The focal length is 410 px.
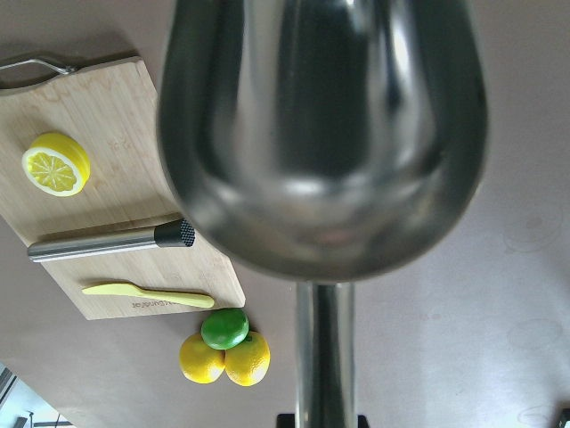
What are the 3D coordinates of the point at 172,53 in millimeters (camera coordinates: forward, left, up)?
(196, 54, 76)

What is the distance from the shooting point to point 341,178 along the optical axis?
0.495 feet

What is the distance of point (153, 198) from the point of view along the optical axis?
0.440m

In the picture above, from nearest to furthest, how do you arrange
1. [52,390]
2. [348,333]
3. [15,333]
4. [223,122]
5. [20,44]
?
[348,333] → [223,122] → [20,44] → [15,333] → [52,390]

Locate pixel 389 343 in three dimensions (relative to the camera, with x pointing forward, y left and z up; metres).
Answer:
(0.596, -0.150, -0.189)

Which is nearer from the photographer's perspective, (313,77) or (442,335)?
(313,77)

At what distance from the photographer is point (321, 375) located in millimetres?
110

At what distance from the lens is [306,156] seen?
149 mm

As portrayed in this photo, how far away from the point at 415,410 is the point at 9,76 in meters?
0.748

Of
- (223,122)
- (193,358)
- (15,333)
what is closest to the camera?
(223,122)

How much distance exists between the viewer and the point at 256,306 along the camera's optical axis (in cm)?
56.5

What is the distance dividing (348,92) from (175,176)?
0.255 feet

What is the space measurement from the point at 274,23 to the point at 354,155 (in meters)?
0.062

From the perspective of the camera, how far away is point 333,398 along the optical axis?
0.108m

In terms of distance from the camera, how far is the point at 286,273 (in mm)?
148

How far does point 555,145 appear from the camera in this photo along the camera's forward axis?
38.5cm

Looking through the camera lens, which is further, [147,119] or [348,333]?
[147,119]

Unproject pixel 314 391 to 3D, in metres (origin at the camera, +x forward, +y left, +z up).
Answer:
(0.109, -0.008, -0.047)

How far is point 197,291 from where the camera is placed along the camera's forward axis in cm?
53.0

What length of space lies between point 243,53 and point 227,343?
0.450 meters

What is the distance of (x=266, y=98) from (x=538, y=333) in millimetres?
572

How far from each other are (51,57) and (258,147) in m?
0.319

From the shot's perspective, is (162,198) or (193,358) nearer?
(162,198)
